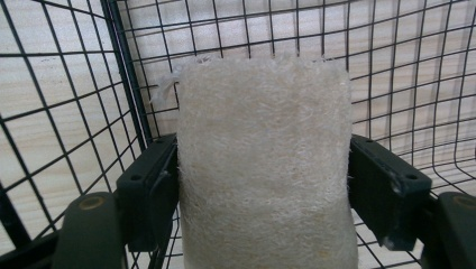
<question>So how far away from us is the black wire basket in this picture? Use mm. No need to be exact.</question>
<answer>119</answer>
